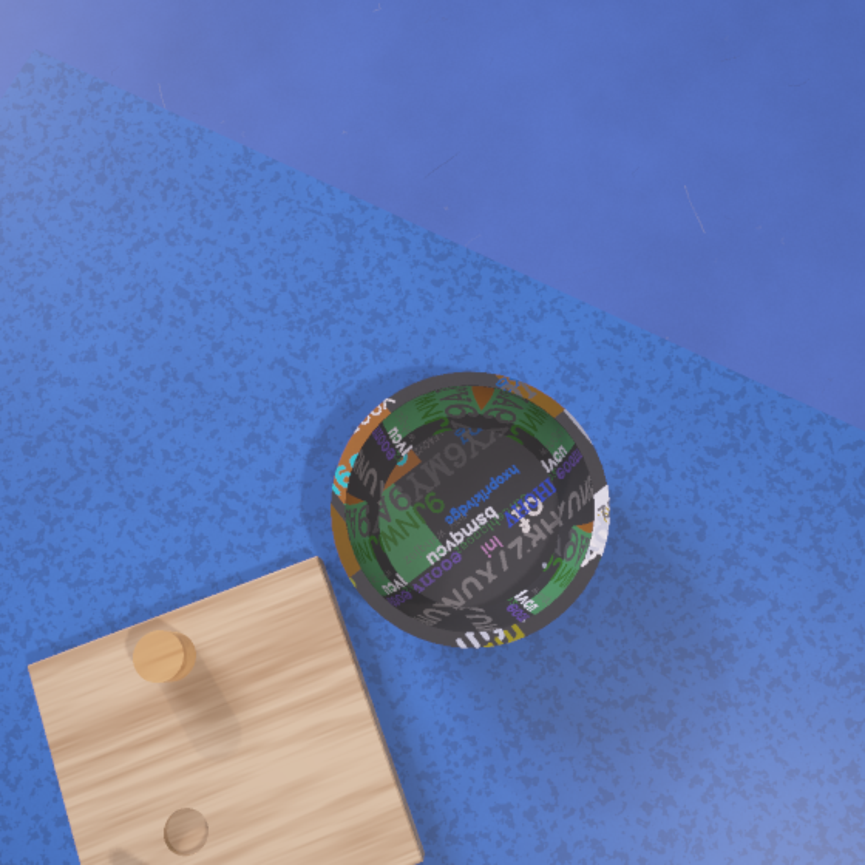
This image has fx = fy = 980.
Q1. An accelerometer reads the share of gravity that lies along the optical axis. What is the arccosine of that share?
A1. 13 degrees

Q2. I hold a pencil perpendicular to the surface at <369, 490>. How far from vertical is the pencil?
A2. 60 degrees

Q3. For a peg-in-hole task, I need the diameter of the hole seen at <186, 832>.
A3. 12 mm

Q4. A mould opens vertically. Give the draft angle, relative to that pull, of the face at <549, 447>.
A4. 28 degrees

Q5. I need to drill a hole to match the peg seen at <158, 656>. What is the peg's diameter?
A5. 14 mm

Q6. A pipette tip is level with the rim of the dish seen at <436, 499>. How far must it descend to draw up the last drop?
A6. 21 mm

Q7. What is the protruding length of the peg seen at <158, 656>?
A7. 13 mm

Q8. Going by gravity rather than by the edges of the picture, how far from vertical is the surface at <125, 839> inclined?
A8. 90 degrees

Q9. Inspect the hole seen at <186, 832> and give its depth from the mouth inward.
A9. 3 mm

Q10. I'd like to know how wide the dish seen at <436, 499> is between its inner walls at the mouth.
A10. 69 mm

